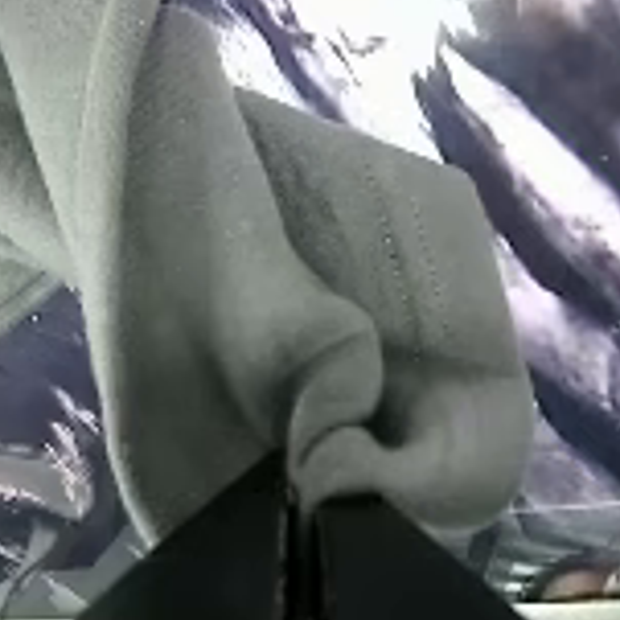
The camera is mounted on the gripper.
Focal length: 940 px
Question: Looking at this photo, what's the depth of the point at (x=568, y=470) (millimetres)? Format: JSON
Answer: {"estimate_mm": 240}

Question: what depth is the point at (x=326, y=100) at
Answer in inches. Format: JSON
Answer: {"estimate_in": 8.6}

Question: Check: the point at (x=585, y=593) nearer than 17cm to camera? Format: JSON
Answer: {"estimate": false}

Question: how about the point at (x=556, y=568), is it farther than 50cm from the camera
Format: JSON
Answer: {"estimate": false}

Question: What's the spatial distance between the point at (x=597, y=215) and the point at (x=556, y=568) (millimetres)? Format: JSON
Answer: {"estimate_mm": 101}

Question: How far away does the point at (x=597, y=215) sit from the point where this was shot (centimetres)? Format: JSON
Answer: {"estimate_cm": 20.9}

